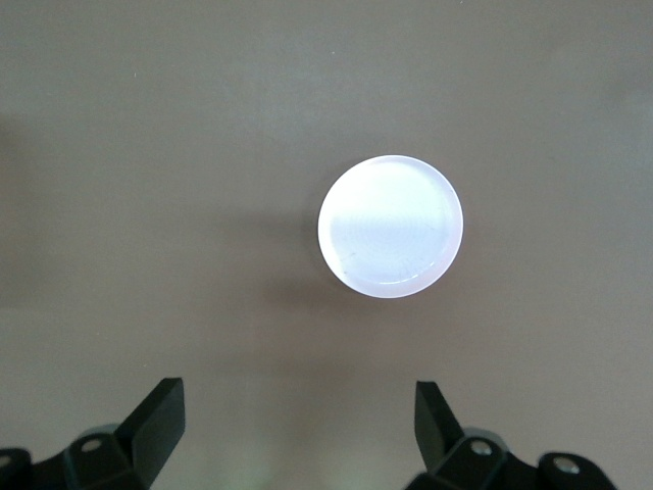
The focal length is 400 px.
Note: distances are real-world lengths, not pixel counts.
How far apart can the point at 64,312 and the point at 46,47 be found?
0.34 m

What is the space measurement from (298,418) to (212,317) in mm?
199

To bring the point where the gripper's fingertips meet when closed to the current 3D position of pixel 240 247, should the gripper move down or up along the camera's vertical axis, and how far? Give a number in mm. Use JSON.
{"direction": "up", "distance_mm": 59}

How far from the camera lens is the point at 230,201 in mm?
514

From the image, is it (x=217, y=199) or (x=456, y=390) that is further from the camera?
(x=456, y=390)

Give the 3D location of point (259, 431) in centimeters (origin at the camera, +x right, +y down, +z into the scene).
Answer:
(-10.4, 27.8, 59.3)

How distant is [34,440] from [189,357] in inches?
11.01

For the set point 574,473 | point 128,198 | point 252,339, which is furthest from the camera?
point 252,339

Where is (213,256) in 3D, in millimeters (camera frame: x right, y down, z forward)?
(-155, 13, 531)

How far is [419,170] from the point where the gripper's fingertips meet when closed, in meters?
0.39

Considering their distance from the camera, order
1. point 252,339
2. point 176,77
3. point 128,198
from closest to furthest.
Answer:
point 176,77 < point 128,198 < point 252,339

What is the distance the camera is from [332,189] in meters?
0.49

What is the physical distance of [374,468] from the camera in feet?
2.00

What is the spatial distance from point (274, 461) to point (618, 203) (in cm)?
61.5

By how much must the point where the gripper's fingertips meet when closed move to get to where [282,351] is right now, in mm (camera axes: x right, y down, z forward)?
(-56, 90, 400)

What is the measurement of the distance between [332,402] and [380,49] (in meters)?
0.48

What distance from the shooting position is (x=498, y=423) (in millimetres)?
594

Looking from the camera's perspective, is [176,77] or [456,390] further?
[456,390]

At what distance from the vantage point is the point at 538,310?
55.4 cm

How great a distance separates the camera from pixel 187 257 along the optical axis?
1.742 ft

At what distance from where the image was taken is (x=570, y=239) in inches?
20.90

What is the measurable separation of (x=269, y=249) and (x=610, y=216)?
1.505ft

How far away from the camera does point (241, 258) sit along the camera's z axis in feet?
1.75

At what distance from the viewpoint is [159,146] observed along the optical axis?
49.7cm

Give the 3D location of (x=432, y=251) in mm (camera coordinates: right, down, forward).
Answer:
(138, 7, 528)

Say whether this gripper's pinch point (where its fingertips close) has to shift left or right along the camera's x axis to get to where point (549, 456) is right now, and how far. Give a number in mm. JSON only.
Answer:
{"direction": "right", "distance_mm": 68}

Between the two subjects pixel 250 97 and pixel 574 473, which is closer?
pixel 574 473
